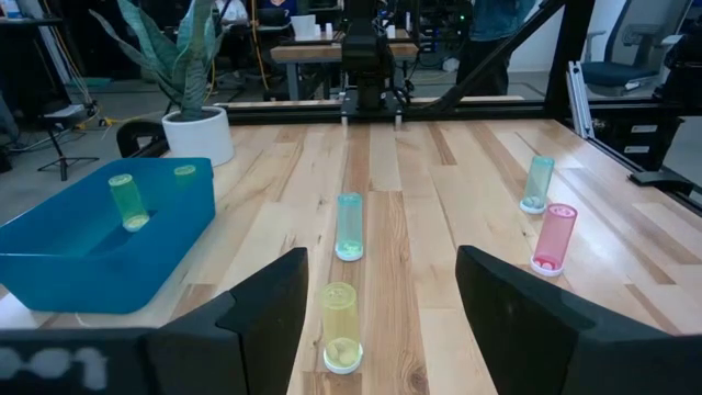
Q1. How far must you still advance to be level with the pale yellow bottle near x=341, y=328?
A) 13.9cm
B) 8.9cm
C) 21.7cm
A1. B)

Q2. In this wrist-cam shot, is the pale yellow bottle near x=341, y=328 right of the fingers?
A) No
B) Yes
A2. A)

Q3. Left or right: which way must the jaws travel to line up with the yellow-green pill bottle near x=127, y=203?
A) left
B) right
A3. A)

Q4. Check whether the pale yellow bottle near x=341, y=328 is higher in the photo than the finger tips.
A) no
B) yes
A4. A)

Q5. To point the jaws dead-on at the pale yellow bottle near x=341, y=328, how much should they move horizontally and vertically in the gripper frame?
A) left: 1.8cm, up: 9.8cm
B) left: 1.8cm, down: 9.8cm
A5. B)

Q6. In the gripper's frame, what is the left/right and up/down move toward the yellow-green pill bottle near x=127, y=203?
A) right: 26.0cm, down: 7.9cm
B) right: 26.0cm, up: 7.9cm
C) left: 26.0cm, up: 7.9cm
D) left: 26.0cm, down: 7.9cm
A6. D)

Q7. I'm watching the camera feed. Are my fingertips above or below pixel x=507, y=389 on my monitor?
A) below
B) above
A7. B)

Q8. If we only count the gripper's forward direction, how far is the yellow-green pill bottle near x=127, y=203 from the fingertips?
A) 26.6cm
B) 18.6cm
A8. A)

